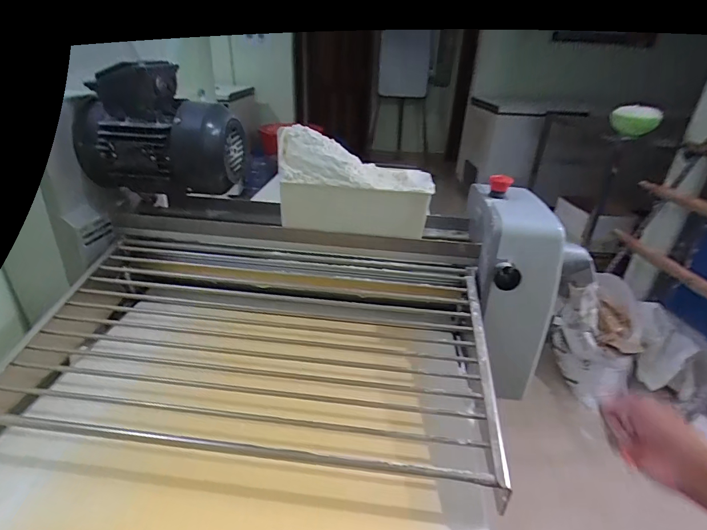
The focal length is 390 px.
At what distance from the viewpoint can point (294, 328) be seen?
0.561m

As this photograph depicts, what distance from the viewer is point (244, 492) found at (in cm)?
45.5

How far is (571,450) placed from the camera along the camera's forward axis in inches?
67.48

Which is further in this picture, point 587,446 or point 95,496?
point 587,446

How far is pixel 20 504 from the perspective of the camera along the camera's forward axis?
436 millimetres

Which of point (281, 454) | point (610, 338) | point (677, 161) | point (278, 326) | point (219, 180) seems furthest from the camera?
point (677, 161)

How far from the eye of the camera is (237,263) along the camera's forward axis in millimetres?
674

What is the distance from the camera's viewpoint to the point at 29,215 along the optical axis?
0.630 metres

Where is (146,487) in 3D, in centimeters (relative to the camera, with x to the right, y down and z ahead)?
(-24.2, 26.0, 45.5)

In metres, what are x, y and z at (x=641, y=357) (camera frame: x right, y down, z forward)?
(1.285, 0.415, 1.740)

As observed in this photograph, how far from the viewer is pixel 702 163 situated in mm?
1842

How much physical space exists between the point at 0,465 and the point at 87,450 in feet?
0.292

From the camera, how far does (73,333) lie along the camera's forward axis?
559mm

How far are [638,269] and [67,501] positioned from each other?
7.890ft

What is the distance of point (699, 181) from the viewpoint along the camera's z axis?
6.104ft

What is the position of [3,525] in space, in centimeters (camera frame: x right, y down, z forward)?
(-37.6, 28.0, 41.9)

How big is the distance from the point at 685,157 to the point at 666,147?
0.712ft

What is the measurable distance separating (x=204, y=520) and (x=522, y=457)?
1.673m

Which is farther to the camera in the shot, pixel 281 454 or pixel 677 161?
pixel 677 161

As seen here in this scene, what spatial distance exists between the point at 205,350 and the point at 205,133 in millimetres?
360

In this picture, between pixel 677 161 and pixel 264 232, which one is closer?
pixel 264 232

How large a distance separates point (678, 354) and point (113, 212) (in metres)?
2.199

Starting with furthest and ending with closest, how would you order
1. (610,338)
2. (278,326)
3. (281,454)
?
1. (610,338)
2. (278,326)
3. (281,454)
